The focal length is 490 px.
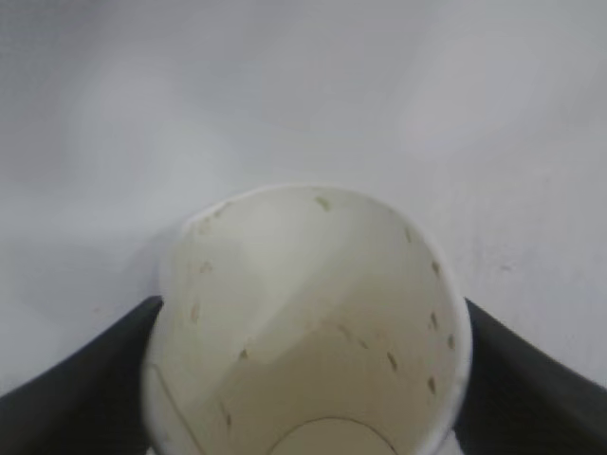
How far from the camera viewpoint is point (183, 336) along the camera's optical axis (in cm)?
11.5

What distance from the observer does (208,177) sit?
0.170 m

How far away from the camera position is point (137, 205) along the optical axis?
174 millimetres

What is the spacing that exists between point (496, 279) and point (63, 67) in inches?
6.71

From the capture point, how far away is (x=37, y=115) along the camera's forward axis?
158 mm

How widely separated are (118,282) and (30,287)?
34mm

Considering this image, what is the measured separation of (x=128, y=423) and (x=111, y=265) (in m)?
0.102

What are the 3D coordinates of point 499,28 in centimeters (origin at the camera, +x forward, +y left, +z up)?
(14.7, -5.7, 5.6)

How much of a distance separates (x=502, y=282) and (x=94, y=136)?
15.9cm

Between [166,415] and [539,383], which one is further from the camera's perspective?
[166,415]

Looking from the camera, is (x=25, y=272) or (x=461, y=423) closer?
(x=461, y=423)

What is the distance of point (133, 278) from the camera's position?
187 mm

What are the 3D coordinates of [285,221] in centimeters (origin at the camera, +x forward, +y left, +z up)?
(12.7, 0.6, -0.2)

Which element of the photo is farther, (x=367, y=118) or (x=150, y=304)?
(x=367, y=118)

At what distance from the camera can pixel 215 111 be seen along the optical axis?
0.519 ft

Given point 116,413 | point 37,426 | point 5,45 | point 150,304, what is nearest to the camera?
point 37,426

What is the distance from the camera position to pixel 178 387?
0.358 feet

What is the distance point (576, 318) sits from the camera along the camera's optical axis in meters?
0.204

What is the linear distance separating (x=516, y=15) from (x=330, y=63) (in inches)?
2.21

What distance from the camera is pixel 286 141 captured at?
6.47 inches

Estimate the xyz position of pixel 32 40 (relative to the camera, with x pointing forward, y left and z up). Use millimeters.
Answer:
(147, 82, 52)

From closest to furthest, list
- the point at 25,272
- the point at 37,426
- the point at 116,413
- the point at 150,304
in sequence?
the point at 37,426, the point at 116,413, the point at 150,304, the point at 25,272

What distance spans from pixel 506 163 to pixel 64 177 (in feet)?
0.502
